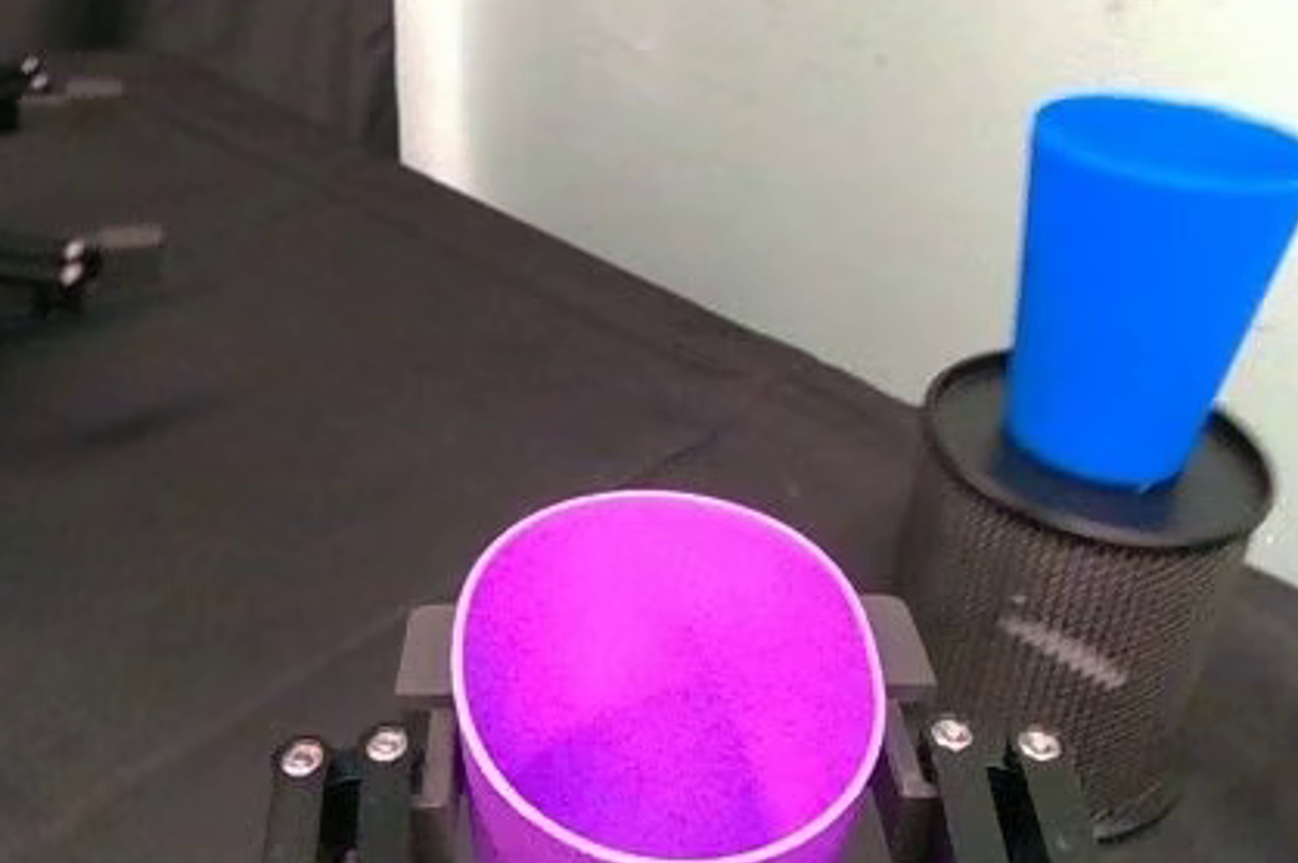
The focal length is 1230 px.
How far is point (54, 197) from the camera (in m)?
0.638
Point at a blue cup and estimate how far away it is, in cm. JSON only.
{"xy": [1166, 203], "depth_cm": 25.5}
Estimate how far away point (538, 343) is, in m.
0.529
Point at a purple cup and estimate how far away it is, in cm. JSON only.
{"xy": [669, 684], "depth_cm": 16.9}
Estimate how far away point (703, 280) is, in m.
0.961
